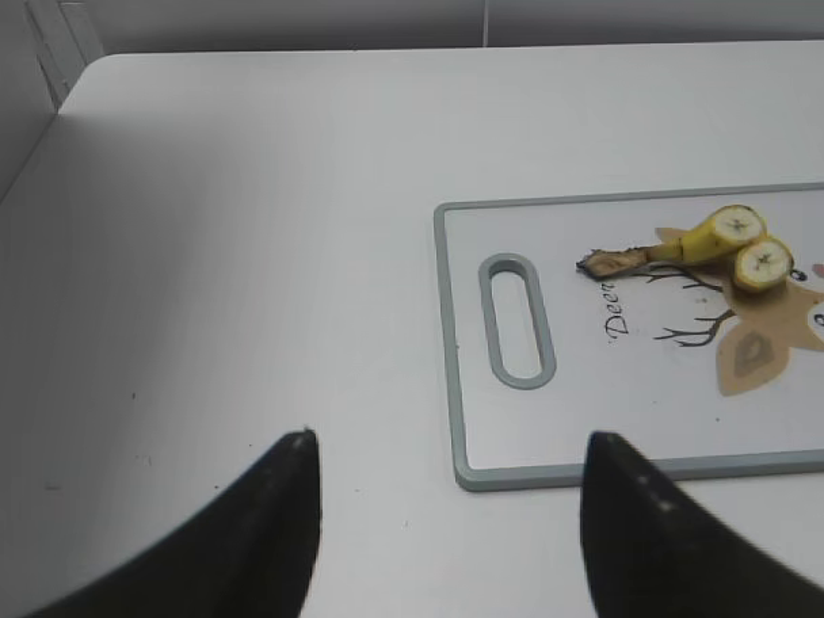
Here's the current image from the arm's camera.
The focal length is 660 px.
The board at (466, 408) sits 27.2 centimetres from the gripper's fingertips.
